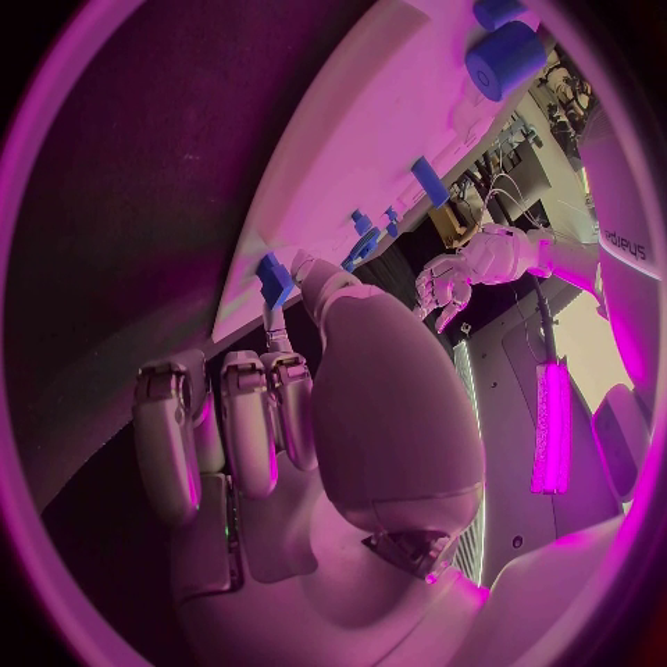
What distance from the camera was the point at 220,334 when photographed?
17.2cm

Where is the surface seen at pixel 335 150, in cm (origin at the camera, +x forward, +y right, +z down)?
(6.6, 0.3, -6.3)

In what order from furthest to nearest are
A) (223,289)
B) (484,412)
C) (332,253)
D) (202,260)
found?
(484,412) > (332,253) > (223,289) > (202,260)

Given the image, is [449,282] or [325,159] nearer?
[325,159]

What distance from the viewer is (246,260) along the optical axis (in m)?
0.108

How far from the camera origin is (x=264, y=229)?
90 millimetres

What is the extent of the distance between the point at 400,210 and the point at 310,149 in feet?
0.930

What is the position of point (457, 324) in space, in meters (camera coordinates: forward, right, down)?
(2.791, 2.233, -0.126)

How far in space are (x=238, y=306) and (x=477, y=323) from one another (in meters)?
3.537

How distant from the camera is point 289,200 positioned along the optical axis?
3.08 inches

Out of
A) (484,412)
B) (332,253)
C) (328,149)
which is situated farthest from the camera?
(484,412)

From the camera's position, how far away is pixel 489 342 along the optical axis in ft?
7.008

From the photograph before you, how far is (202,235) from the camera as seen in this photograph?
0.075m

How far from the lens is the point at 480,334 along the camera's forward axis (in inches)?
97.15

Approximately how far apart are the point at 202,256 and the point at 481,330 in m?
3.548

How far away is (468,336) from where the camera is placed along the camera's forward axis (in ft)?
8.768

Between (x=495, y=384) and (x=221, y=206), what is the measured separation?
2.554m

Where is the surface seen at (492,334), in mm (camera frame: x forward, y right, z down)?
(2197, 2478, 7)

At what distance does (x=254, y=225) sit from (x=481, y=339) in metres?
3.317

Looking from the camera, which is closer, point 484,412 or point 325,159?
point 325,159

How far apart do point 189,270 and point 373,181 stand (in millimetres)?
127

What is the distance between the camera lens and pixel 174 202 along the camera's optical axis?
0.166 ft

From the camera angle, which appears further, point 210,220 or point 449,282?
point 449,282
